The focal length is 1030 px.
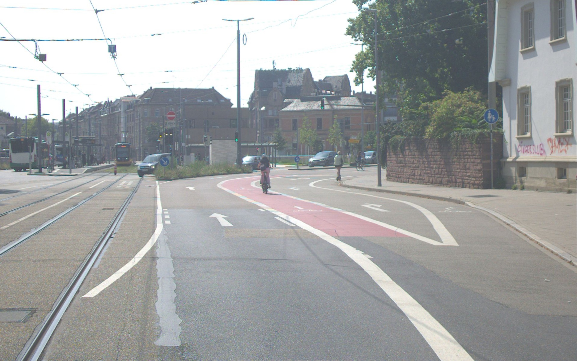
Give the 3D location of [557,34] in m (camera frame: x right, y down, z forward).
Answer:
(9.66, -5.04, 36.71)

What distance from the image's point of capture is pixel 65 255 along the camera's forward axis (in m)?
14.8

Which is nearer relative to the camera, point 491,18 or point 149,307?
point 149,307

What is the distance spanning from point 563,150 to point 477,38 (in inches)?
706

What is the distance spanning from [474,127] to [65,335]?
121 feet

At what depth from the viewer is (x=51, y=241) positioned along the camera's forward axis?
17.1 meters

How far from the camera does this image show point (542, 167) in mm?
38040

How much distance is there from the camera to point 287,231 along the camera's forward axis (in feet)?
65.5

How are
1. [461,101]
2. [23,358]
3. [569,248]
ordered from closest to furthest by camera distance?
1. [23,358]
2. [569,248]
3. [461,101]

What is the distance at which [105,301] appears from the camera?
10.2 meters

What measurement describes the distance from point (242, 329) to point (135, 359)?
161 centimetres

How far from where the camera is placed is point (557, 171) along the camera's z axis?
3668 cm

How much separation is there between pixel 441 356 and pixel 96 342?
8.89ft

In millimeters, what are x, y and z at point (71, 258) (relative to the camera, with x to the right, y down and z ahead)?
(-3022, 1143, 14446)

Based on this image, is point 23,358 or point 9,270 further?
point 9,270

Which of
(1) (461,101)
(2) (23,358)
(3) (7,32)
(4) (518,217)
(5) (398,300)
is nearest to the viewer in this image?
(2) (23,358)

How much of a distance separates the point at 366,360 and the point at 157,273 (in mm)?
5252

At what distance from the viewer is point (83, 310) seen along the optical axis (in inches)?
385

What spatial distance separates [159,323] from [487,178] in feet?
113

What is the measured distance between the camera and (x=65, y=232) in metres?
19.1

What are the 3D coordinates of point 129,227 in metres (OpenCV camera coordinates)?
(-3.10, 1.00, 20.33)

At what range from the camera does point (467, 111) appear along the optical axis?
46.2 meters
